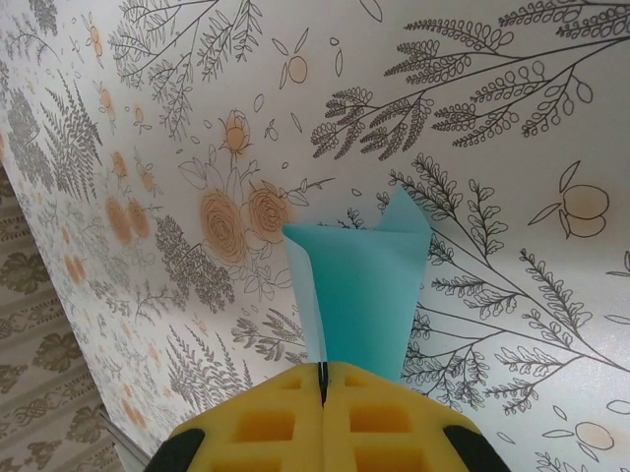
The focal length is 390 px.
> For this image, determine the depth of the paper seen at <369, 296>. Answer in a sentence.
The range from the camera to the paper seen at <369, 296> is 15.0 centimeters.
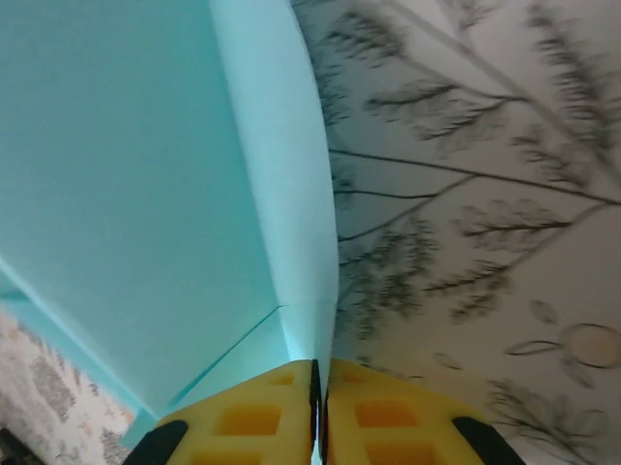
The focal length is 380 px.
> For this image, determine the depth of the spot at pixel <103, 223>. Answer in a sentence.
The range from the camera to the spot at pixel <103, 223> is 7.8 centimeters.
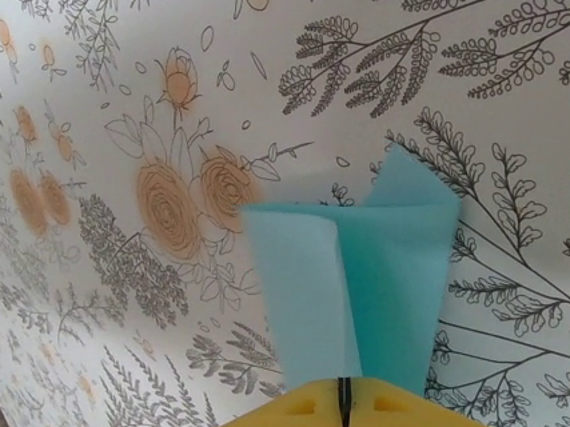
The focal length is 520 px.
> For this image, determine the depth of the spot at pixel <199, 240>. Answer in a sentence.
The range from the camera to the spot at pixel <199, 240> is 19.6 centimeters.
